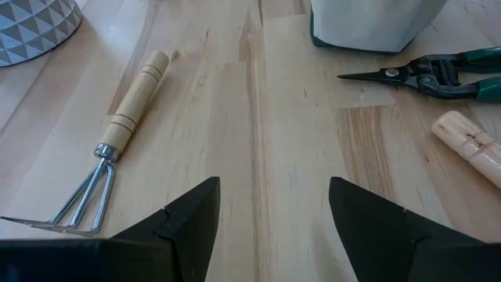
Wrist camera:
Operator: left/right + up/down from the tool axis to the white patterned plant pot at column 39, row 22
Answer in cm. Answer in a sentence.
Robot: 22.8 cm left and 8.4 cm up should do it.
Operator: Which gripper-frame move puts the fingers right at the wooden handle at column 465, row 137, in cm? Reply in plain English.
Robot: To get to the wooden handle at column 465, row 137: 10.7 cm right, 1.1 cm up and 3.5 cm forward.
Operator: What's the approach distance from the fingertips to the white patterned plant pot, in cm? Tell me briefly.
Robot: Close to 18.5 cm.
